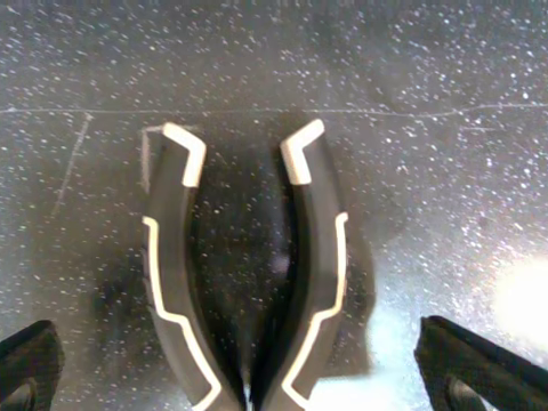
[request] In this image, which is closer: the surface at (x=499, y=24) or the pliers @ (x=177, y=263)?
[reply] The pliers @ (x=177, y=263), it seems.
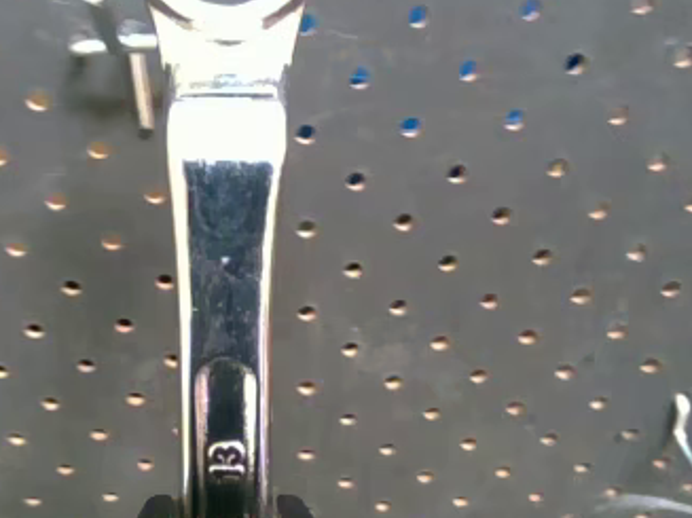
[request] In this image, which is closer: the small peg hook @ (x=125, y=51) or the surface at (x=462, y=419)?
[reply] The small peg hook @ (x=125, y=51), it seems.
